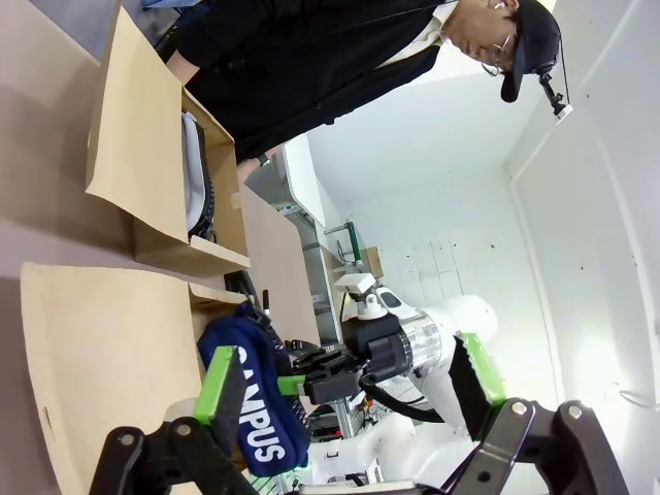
Which is closest to the camera between the point at (459, 276) and the point at (359, 122)?
The point at (359, 122).
How far back is the point at (523, 298) relative to the point at (422, 330), as seen by the camera? No need to be exact.
8 feet.
Need the closer of the point at (92, 371) and the point at (537, 204) to the camera.
The point at (92, 371).
